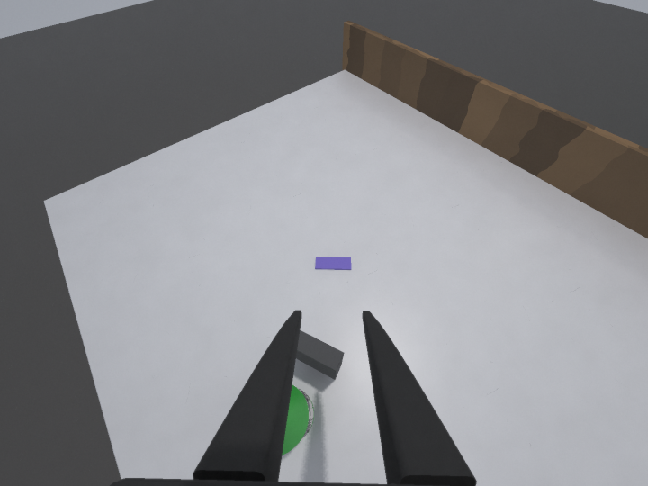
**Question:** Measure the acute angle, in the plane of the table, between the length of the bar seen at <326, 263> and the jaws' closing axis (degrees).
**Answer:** around 1 degree

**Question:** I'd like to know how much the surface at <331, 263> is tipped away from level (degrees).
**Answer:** around 0 degrees

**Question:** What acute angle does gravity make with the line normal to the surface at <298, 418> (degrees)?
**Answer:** around 60 degrees

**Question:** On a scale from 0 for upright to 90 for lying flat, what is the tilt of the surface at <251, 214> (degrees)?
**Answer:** around 90 degrees

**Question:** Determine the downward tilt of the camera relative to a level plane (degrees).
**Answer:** around 58 degrees

